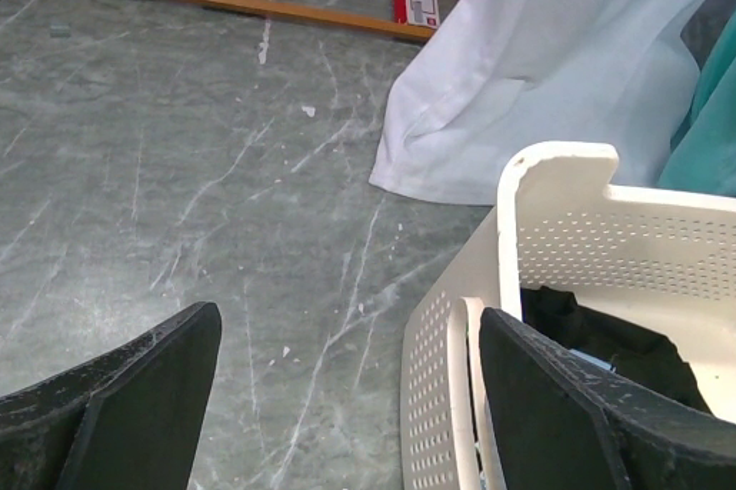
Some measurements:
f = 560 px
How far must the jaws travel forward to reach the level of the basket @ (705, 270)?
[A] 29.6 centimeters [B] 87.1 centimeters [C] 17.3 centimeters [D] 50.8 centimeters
C

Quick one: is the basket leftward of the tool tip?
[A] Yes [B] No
B

